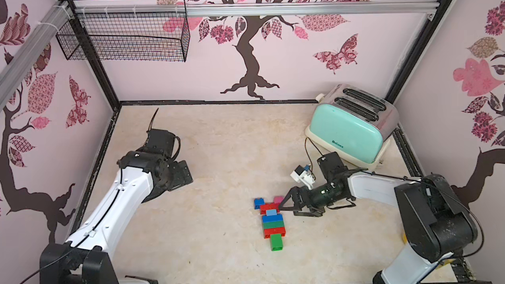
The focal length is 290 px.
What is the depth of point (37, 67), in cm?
79.8
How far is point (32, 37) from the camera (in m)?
0.765
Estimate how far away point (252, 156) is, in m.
1.065
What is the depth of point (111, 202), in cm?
49.3
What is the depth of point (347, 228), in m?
0.899
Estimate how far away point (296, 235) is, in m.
0.883
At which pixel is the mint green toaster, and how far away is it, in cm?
(358, 126), 92.2 cm
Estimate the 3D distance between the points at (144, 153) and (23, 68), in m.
0.399
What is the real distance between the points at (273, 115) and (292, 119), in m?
0.077
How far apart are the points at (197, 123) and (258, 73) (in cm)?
32.2
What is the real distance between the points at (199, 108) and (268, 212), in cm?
55.3
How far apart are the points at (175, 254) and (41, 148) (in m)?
0.477
